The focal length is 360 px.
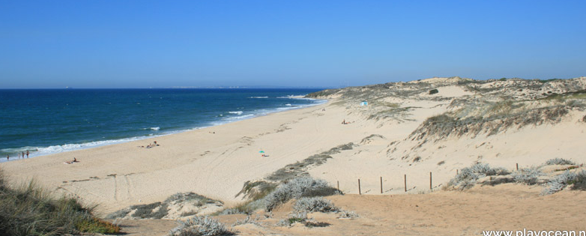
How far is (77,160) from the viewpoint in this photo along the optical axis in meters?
24.3

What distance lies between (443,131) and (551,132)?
4.88m

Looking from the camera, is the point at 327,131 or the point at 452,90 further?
the point at 452,90

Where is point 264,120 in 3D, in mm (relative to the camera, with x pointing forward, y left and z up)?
(48720, 3942, -318)

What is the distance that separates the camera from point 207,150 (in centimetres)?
2799

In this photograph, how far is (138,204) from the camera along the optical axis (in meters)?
14.9

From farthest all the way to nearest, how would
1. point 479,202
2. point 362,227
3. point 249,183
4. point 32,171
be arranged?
point 32,171 → point 249,183 → point 479,202 → point 362,227

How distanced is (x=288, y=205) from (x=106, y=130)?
116ft

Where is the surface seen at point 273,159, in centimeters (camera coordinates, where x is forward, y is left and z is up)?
(2366, 132, -273)

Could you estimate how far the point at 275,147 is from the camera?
1096 inches

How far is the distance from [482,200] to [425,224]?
8.71 ft

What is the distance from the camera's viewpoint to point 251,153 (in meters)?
25.8

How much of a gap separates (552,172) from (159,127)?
3974 centimetres

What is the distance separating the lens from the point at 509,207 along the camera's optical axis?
8687 mm

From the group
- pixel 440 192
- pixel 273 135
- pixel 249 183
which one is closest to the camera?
pixel 440 192

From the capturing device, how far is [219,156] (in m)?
25.2

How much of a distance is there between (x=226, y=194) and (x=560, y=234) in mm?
12689

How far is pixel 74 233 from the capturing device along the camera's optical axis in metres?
6.06

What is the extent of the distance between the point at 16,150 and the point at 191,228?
94.8 ft

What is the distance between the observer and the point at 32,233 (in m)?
5.46

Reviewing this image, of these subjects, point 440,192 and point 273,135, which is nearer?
point 440,192

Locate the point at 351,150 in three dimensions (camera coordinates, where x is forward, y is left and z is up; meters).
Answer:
(23.61, -3.86, -2.12)
